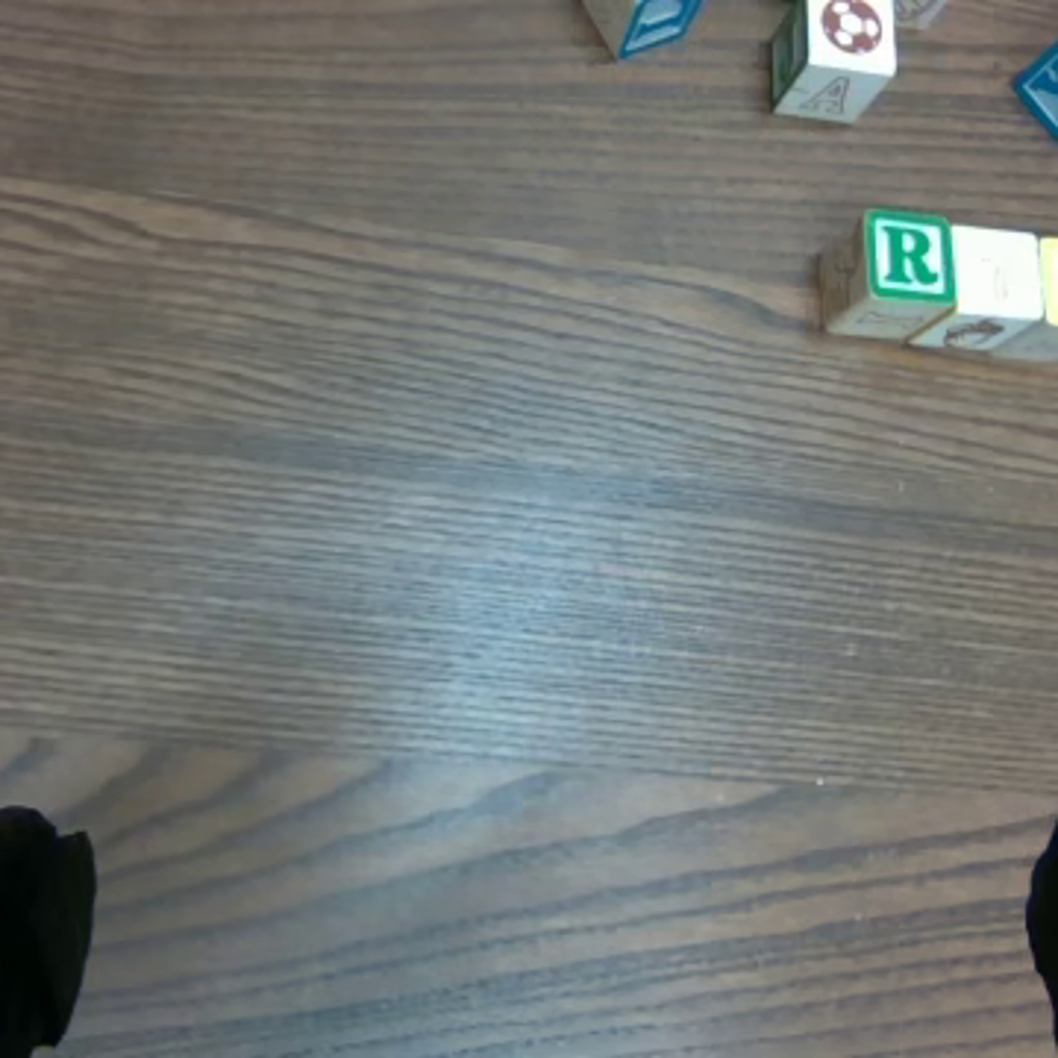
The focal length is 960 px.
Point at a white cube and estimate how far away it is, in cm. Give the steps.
Pixel: (833, 45)
Edge pixels: (774, 61), (894, 61)
Apparent size = 894 - 774 = 120 px
Real size ≈ 3.9 cm
Depth = focal length · real size / apparent size = 960 · 3.9 / 120 = 31.2 cm
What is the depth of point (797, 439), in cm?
31.1
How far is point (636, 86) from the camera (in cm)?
32.4
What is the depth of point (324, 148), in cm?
30.1
